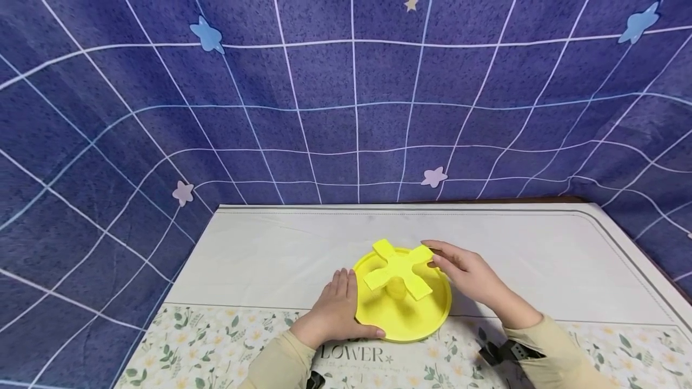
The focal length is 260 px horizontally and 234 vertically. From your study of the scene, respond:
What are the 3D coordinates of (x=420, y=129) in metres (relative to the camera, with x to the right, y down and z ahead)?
(0.135, -0.144, 0.518)

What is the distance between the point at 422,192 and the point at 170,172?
1.935 ft

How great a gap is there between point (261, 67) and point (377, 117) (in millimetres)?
216

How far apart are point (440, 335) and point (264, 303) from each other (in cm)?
33.5

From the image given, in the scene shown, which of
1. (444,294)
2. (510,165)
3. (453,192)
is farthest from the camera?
(453,192)

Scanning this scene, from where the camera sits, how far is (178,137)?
53.7 cm

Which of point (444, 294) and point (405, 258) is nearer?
point (405, 258)

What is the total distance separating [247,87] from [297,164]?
0.661 ft

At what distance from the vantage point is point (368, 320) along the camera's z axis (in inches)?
18.19

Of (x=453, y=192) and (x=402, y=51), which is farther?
(x=453, y=192)

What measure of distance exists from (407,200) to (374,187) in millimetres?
114

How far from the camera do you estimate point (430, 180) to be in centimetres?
62.1

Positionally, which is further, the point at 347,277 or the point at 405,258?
the point at 347,277

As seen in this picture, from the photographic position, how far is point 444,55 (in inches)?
15.03

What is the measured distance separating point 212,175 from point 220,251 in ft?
0.68

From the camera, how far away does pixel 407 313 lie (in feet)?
1.53

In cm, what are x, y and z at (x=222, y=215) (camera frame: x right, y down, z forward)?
(-35.6, 6.4, 70.2)

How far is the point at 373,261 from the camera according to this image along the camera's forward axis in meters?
0.54

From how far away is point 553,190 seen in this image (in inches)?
25.94

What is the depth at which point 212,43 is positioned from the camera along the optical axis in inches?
15.30

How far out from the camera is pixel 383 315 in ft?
1.54

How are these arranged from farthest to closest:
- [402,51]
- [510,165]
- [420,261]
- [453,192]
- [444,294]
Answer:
1. [453,192]
2. [510,165]
3. [444,294]
4. [420,261]
5. [402,51]

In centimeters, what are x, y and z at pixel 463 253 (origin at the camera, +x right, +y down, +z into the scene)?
(17.4, 10.3, 40.5)
